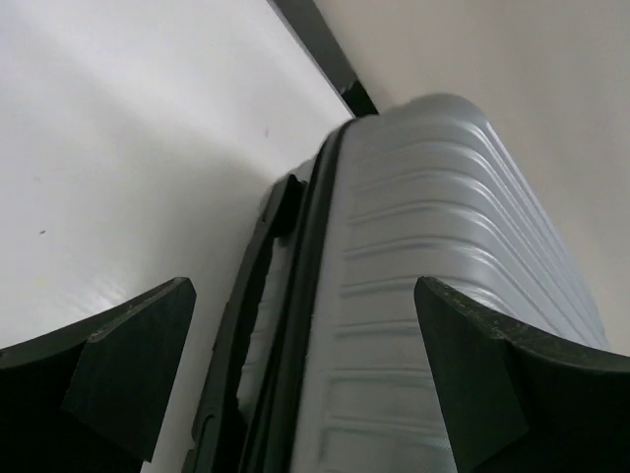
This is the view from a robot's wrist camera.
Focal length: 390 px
Prompt: Tell me which of the surface at [83, 148] and the surface at [281, 35] is more distant from the lens.
Response: surface at [281, 35]

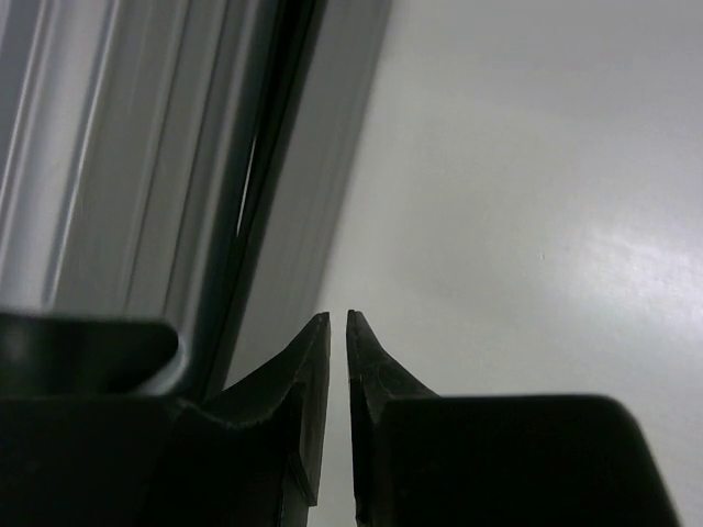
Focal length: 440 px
Prompt: Tell me which of the surface at [356, 83] and the surface at [626, 29] is more distant from the lens.
Response: surface at [356, 83]

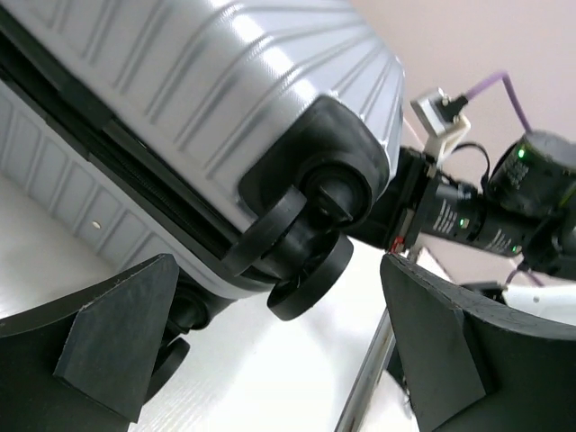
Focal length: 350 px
Prompt: Tell me which of the surface at [406, 114] and the surface at [251, 94] is more distant from the lens.
Response: surface at [406, 114]

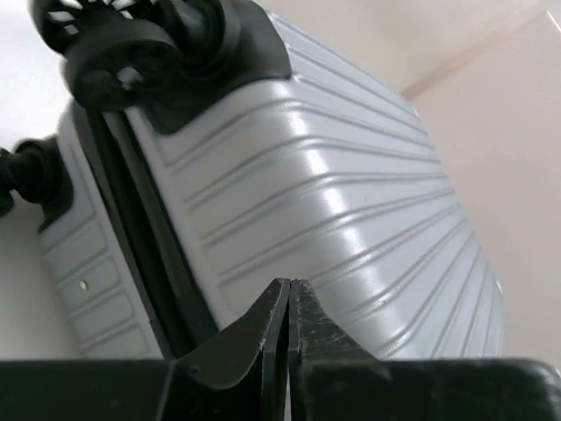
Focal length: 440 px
Prompt: Tell me which of the surface at [520, 274] and the surface at [174, 349] is more distant from the lens.
Response: surface at [520, 274]

